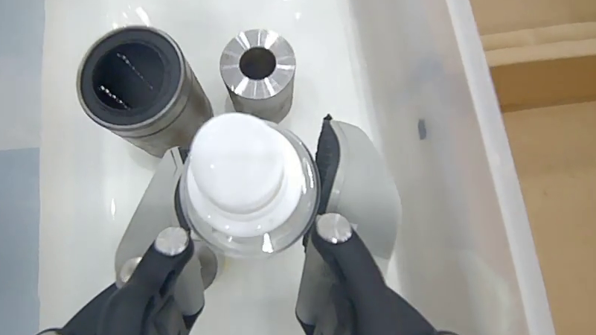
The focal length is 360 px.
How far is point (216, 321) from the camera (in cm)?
20.3
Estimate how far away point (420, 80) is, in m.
0.160
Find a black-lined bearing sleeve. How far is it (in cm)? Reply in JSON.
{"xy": [140, 91], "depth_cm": 20.2}
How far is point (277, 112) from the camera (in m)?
0.201
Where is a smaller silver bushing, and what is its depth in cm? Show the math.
Pixel: (257, 71)
Edges: (220, 69), (293, 78)
Span in the image = √((293 - 220)² + (78 - 69)²) = 74 px
Real span ≈ 3.7 cm
Distance from the camera = focal length · real span / span in the image = 360 · 3.7 / 74 = 18.0 cm
